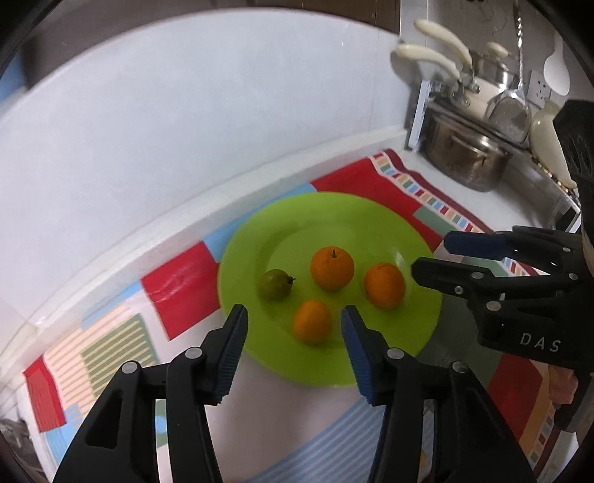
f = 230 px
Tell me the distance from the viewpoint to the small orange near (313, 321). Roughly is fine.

17 cm

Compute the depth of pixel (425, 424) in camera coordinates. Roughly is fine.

13 cm

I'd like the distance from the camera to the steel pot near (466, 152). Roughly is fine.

29 cm

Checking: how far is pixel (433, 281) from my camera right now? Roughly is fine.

11 cm

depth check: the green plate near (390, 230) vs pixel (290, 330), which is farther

the green plate near (390, 230)

